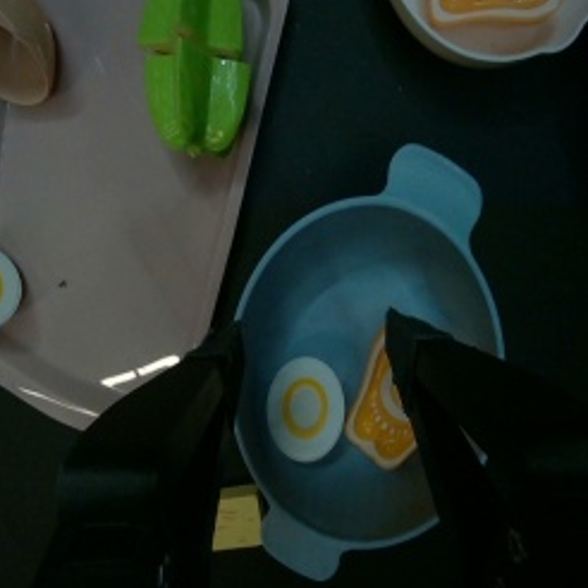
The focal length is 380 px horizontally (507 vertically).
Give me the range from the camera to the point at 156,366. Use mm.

It's about 217 mm away.

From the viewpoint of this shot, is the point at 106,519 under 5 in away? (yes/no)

Yes.

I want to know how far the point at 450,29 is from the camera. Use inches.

6.7 in.

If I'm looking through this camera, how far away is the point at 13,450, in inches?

Approximately 9.1 in.

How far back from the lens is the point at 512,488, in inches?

About 2.9 in.

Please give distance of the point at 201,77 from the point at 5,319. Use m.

roughly 0.148 m

